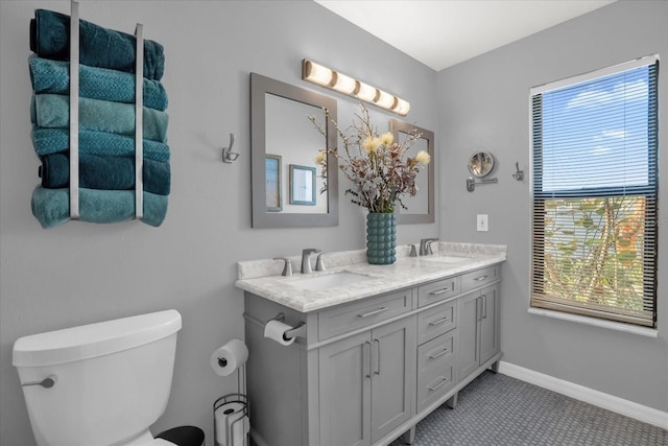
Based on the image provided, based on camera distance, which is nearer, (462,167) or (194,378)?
(194,378)

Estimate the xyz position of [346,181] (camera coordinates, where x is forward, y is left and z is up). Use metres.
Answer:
(2.07, -0.08, 0.27)

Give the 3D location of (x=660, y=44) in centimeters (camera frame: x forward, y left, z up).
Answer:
(180, -187, 102)

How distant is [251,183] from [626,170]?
88.7 inches

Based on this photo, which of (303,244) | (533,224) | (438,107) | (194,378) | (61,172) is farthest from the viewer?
(438,107)

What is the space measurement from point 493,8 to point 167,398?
272cm

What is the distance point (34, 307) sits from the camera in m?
1.10

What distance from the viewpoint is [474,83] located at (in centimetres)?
261

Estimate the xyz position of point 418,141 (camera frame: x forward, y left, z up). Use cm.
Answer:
(265, -71, 69)

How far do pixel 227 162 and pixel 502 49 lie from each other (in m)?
2.31

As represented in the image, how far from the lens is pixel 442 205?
283 centimetres

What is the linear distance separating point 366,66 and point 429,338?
1.83 meters

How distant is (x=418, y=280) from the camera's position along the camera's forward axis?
5.19ft

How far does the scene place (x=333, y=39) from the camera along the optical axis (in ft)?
6.55

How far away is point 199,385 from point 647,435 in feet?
7.88

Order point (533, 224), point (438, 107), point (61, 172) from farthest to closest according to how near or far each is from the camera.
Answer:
point (438, 107) > point (533, 224) > point (61, 172)

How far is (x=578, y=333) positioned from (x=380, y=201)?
1.62m

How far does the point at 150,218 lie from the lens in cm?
124

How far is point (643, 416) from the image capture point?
1853 millimetres

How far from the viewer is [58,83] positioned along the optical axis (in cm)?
103

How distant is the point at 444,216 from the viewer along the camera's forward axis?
9.27ft

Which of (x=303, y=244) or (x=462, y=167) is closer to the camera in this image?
(x=303, y=244)

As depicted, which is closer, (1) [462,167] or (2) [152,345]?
(2) [152,345]
